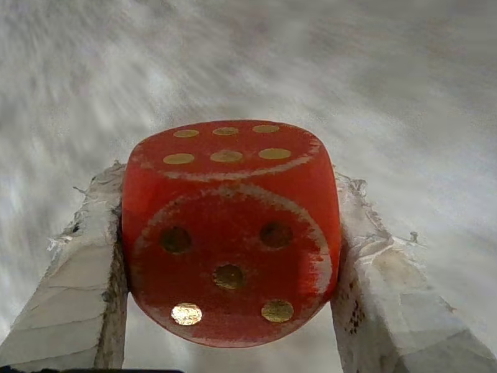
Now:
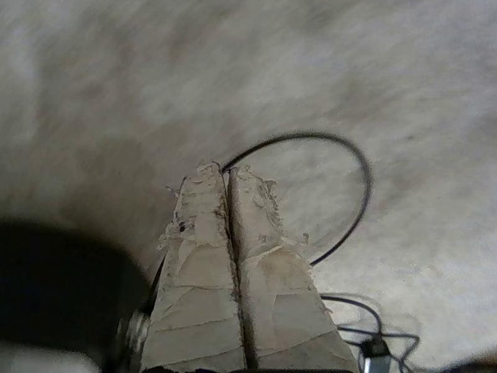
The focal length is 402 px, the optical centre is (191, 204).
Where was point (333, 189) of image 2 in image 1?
out of view
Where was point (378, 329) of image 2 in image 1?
out of view
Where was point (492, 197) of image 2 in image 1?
out of view
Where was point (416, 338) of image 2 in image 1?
out of view
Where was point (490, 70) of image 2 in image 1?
out of view
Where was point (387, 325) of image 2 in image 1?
out of view
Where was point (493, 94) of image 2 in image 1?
out of view
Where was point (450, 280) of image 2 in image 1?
out of view
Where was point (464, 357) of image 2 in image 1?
out of view
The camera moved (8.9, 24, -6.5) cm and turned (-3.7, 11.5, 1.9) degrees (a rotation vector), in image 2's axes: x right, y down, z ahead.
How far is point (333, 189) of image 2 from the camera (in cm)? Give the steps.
In image 1: out of view, so can't triangulate
Depth by eye ≈ 53.4 cm
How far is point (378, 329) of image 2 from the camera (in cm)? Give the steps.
In image 1: out of view, so can't triangulate
Depth by eye ≈ 75.5 cm
